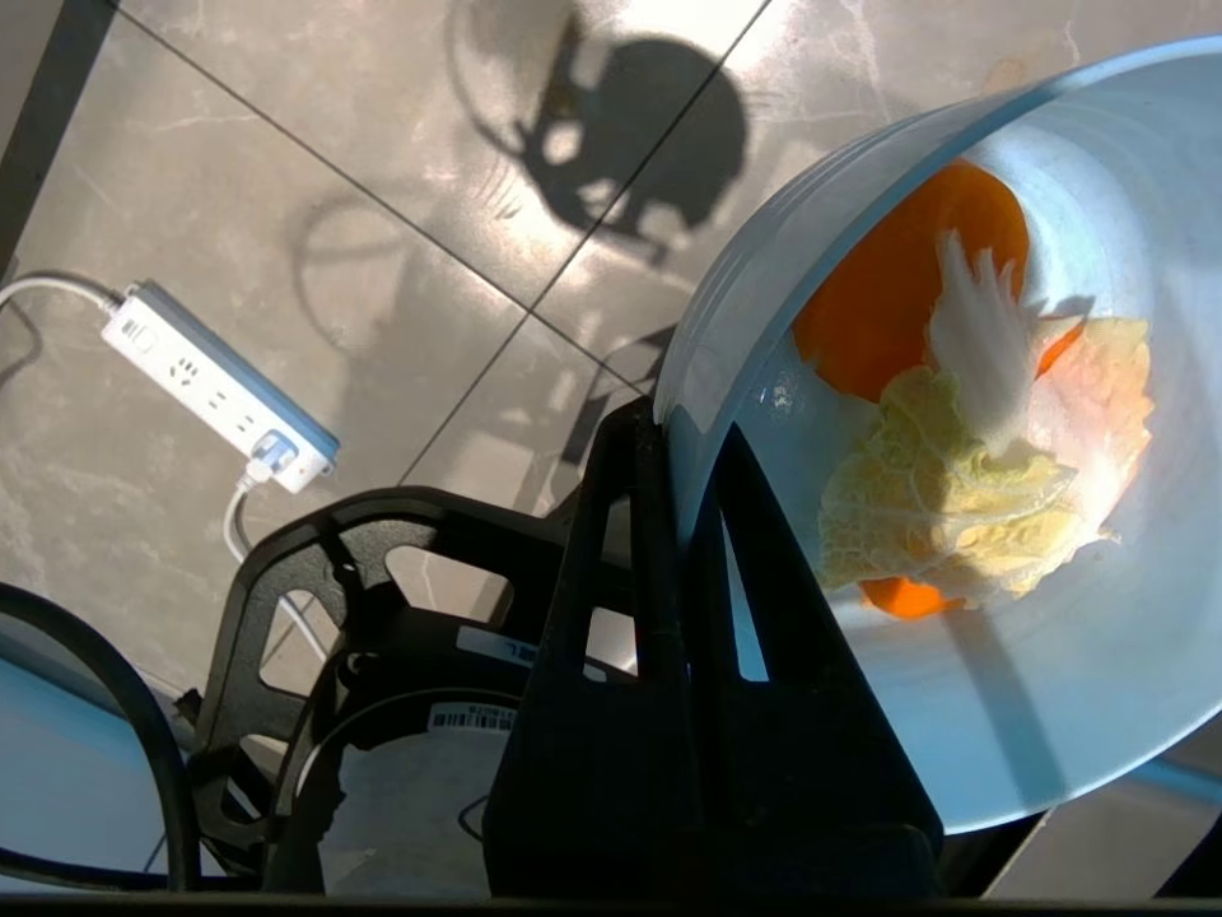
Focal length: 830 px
For my lab report, what is the width of the white power strip near 155,333? Reply in plain English.
Probably around 6.1 centimeters.
What length does the white power strip near 155,333 have? Reply in plain English.
Around 21.0 centimeters, longest side.
